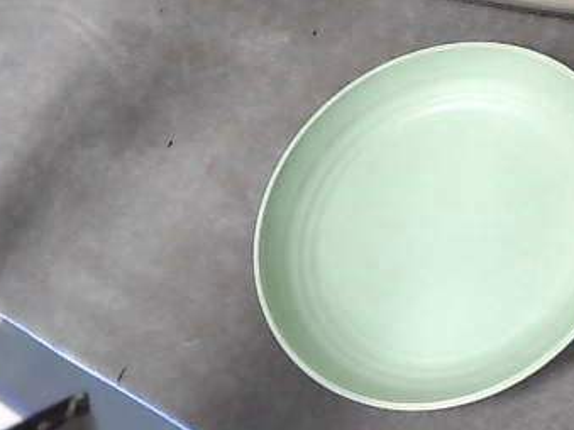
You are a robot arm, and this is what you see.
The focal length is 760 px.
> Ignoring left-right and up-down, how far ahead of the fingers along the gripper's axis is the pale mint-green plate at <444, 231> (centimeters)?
26.2 centimeters
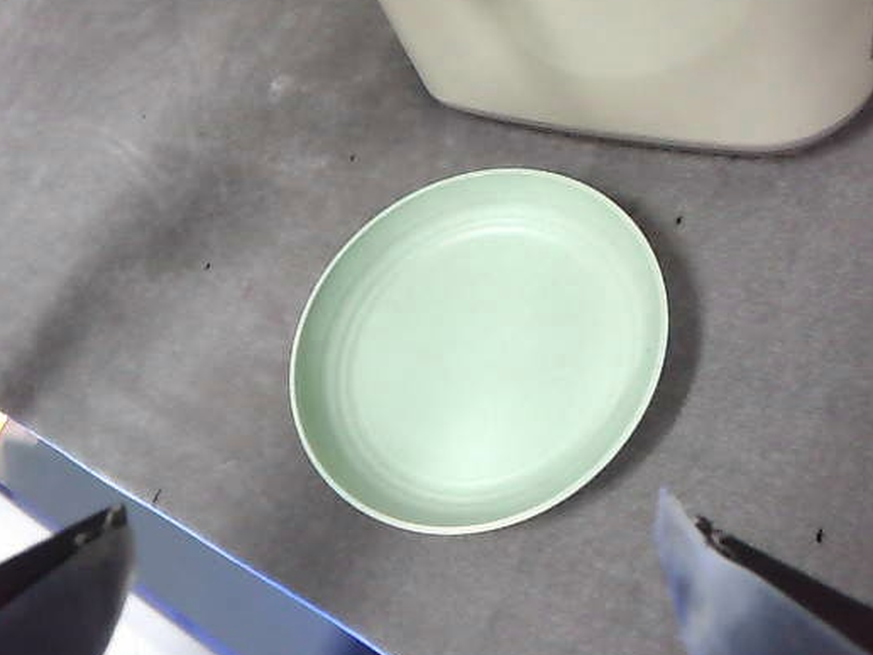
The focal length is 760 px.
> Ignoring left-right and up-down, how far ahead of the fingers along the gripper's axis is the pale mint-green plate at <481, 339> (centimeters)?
26.7 centimeters
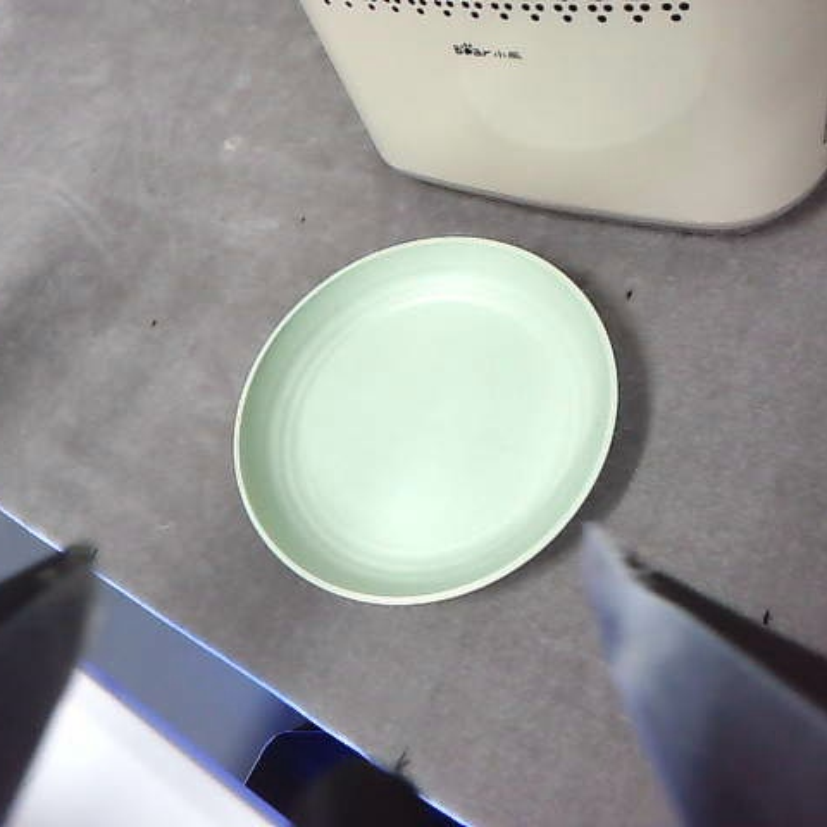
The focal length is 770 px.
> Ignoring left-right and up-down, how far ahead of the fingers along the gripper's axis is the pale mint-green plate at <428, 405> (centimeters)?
26.5 centimeters
